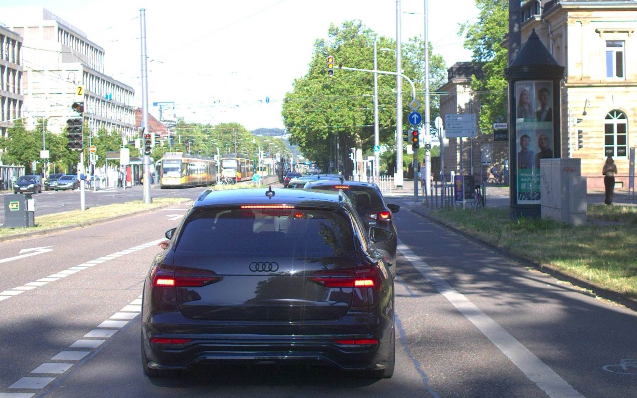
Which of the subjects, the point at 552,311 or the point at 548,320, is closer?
the point at 548,320

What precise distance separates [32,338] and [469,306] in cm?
551

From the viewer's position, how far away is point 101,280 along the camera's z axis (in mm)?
17506

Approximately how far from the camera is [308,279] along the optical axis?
26.7 feet

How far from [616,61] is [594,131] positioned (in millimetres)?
4033

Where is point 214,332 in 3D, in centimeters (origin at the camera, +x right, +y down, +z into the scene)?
(-71, 90, 814)

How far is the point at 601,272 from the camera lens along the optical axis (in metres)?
17.2

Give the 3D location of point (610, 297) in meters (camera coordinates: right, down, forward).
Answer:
(3.78, 1.27, 15.54)

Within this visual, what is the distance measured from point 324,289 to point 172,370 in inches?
46.1

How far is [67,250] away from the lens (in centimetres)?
2327

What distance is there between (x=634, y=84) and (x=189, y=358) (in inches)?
2426

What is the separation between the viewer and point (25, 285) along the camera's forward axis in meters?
16.3

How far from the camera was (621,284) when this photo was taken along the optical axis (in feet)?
51.1

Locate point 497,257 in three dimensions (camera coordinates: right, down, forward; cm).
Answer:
(346, 113, 2322)

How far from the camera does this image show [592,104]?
66651 millimetres

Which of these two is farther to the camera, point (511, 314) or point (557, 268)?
point (557, 268)

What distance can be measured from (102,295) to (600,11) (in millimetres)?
55771

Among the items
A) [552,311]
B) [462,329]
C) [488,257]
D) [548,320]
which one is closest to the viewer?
[462,329]

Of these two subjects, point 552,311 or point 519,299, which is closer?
point 552,311

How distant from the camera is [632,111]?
66906 millimetres

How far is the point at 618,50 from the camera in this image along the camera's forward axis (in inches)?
2639

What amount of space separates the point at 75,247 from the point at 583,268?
10895 mm

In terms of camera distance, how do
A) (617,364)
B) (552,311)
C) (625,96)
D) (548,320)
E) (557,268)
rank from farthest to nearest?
(625,96)
(557,268)
(552,311)
(548,320)
(617,364)
